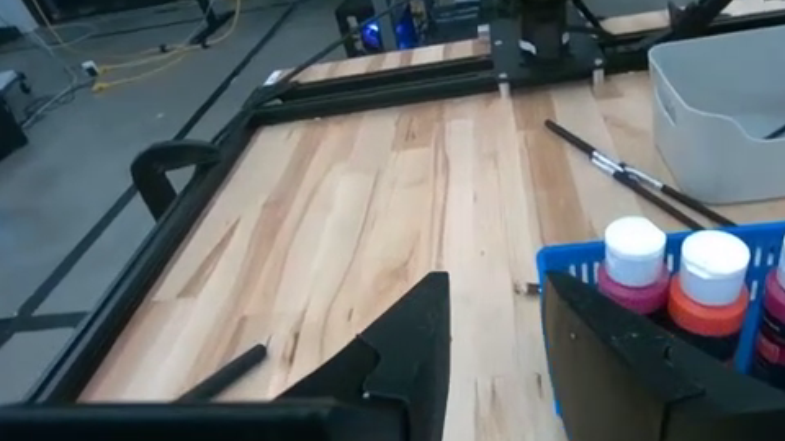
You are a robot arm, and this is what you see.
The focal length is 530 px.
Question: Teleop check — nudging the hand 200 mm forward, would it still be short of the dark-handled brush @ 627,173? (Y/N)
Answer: Y

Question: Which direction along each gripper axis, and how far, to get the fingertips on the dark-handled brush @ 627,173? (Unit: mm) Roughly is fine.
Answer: 134 mm right, then 74 mm down, then 332 mm forward

